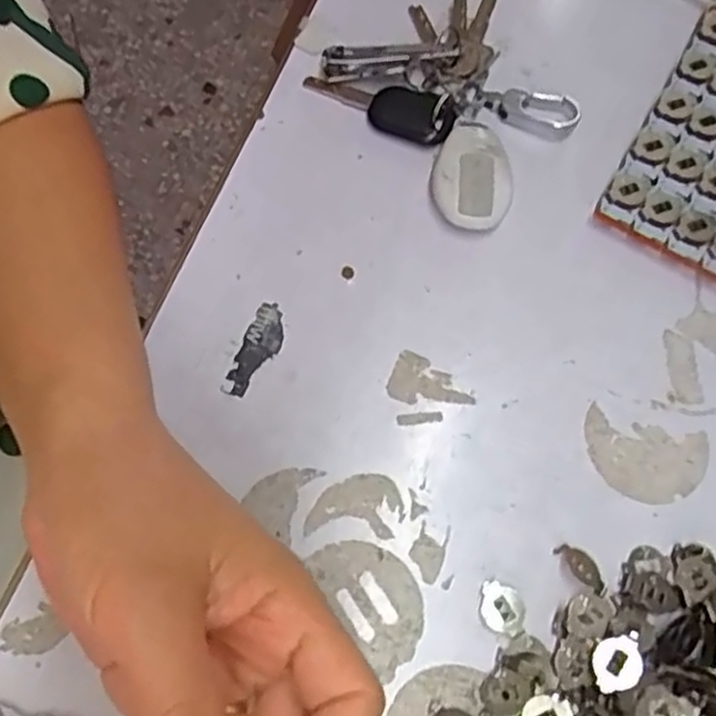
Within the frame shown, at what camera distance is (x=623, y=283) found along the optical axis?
0.347m

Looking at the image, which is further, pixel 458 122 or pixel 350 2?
pixel 350 2

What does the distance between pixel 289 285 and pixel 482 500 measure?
12.8cm

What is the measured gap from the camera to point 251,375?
32.0 cm

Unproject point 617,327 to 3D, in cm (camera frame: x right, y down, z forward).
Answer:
(11.9, -1.4, 34.0)

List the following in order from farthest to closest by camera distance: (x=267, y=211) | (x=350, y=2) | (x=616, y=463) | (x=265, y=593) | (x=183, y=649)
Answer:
(x=350, y=2)
(x=267, y=211)
(x=616, y=463)
(x=265, y=593)
(x=183, y=649)

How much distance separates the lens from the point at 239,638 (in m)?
0.217

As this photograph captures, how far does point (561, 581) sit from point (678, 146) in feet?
0.720

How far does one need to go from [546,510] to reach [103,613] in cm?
18.5

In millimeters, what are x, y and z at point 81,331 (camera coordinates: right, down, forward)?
(-93, -9, 250)

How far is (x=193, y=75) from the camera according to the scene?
1328 millimetres

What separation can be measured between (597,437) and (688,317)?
0.249 ft

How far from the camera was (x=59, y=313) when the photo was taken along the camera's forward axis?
24.8 cm

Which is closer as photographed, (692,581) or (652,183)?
(692,581)

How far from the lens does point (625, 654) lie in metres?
0.275

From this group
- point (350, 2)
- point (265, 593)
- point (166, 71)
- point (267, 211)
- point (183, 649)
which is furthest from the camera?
point (166, 71)

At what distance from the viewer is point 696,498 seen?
1.031ft

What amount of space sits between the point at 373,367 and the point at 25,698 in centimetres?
18.4

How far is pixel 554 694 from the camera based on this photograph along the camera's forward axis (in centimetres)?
27.4

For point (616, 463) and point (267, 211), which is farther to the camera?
point (267, 211)

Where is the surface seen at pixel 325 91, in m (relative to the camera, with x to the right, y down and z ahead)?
(-0.017, -0.138, 0.383)

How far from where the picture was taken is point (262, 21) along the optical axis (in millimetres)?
1405

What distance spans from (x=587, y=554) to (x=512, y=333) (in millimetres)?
100
